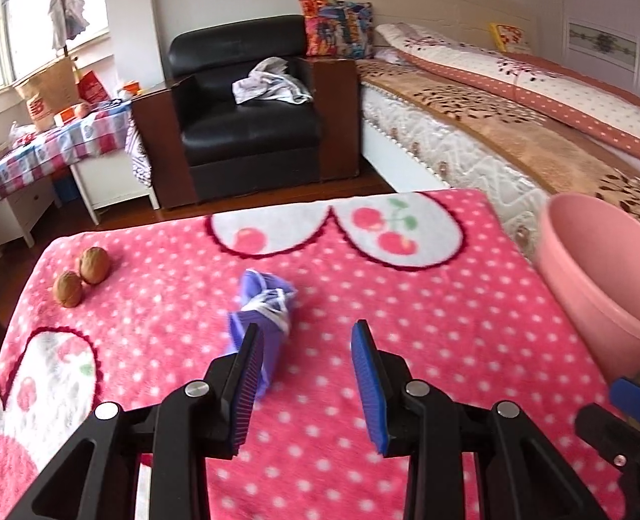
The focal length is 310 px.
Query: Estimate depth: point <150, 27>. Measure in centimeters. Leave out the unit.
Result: 114.0
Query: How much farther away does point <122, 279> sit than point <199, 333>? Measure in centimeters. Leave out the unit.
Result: 4.2
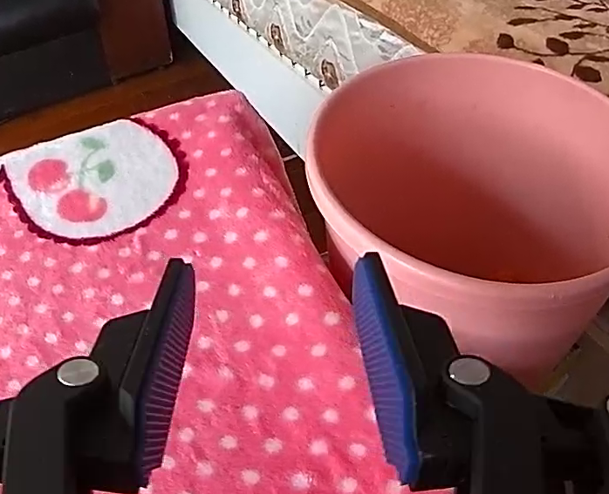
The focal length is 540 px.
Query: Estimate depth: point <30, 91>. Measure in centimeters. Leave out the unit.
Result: 116.5
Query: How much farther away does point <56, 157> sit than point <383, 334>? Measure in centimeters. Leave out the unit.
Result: 23.7
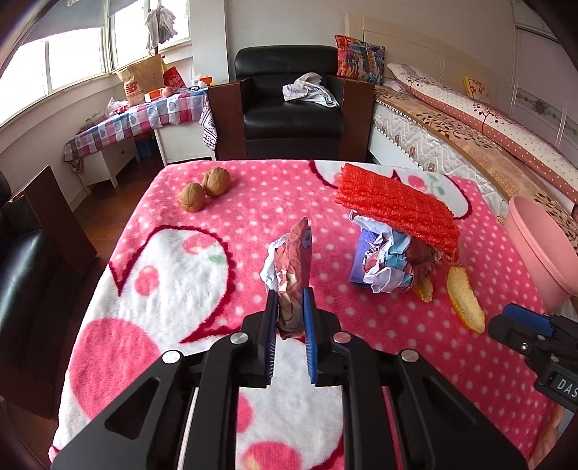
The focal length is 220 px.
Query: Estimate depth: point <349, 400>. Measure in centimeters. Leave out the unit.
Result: 4.8
